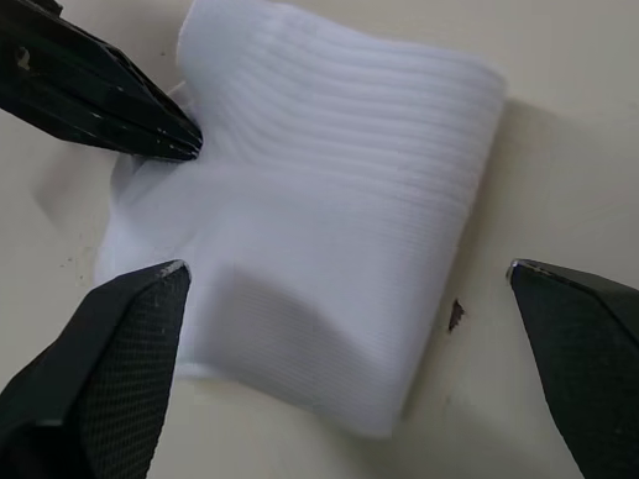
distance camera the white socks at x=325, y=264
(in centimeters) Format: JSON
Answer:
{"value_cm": 10.9}
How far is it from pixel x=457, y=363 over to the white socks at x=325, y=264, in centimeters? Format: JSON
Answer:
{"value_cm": 3.5}
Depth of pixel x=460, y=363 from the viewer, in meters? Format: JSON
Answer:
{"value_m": 0.102}
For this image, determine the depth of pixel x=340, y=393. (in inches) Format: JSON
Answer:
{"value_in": 4.1}
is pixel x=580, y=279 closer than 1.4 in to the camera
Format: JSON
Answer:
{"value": false}
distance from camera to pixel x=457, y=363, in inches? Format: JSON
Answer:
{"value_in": 4.0}
